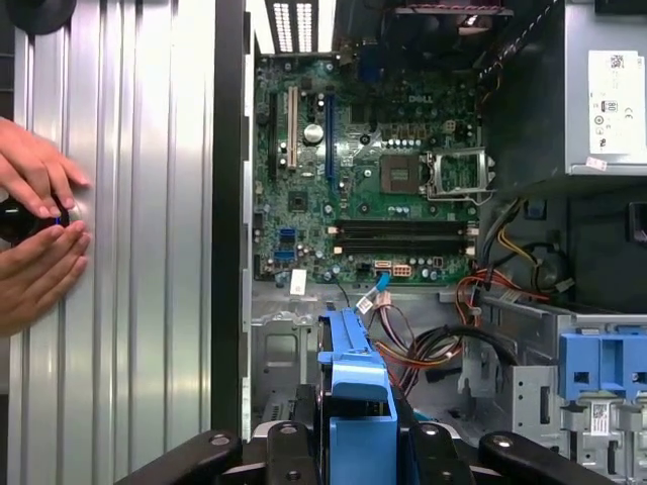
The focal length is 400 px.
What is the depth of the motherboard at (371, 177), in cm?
43.6
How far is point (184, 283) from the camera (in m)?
0.45
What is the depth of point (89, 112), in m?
0.45
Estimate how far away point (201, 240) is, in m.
0.45
